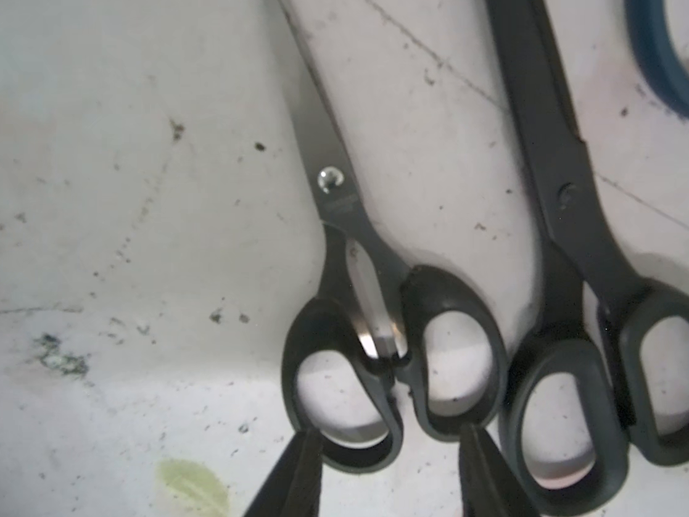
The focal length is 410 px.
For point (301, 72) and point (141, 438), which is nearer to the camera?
point (301, 72)

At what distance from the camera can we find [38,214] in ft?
0.30

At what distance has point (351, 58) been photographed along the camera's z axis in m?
0.08

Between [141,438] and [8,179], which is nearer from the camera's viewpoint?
[8,179]

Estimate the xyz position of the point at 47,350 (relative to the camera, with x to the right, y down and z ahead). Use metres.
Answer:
(-0.068, 0.019, 0.108)

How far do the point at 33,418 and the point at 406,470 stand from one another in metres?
0.10

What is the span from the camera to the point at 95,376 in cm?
11.1

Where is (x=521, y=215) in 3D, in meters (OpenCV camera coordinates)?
(0.042, -0.010, 0.094)

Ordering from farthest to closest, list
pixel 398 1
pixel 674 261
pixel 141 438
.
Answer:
pixel 141 438 > pixel 674 261 > pixel 398 1

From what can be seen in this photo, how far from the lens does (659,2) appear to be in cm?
7.1

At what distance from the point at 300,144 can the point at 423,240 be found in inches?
1.37

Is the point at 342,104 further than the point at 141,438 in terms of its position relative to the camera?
No

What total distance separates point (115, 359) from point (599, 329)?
0.12m

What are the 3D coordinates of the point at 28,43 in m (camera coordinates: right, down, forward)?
(-0.056, -0.037, 0.078)

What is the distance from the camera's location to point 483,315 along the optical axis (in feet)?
0.34

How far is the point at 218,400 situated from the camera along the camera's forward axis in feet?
0.38

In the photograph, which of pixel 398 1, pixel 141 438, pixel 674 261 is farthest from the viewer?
pixel 141 438

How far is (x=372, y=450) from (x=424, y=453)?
0.02 meters

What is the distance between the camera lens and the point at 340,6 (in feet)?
0.25

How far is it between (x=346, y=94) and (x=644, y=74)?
6.3 cm

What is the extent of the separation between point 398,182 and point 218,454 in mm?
87

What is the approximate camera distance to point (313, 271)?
99mm

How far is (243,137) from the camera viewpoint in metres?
0.09
